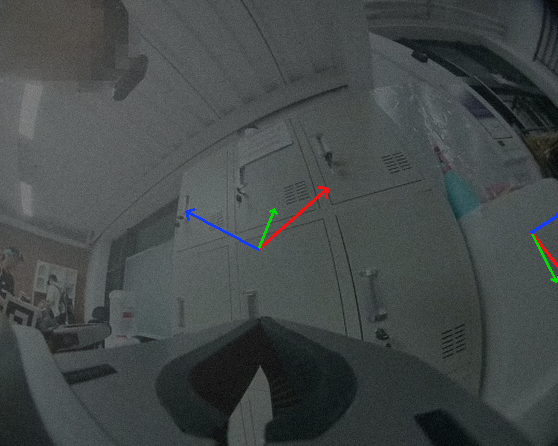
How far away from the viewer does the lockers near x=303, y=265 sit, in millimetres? 384 millimetres or so.
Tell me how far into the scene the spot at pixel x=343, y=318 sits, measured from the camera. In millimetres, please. About 309 millimetres from the camera.
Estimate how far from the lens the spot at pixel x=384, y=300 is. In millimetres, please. Roughly 293 millimetres.
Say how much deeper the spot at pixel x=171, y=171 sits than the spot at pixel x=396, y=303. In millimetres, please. 1348 millimetres, approximately.
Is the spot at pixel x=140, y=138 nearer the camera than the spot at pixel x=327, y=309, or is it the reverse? The spot at pixel x=327, y=309 is nearer the lens.
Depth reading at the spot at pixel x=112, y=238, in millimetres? The spot at pixel x=112, y=238 sits about 2479 millimetres away.
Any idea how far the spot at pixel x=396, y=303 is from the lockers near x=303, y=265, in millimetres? Looks like 224 millimetres.
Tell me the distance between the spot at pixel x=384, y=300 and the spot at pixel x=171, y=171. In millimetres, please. That's roughly 2125 millimetres.
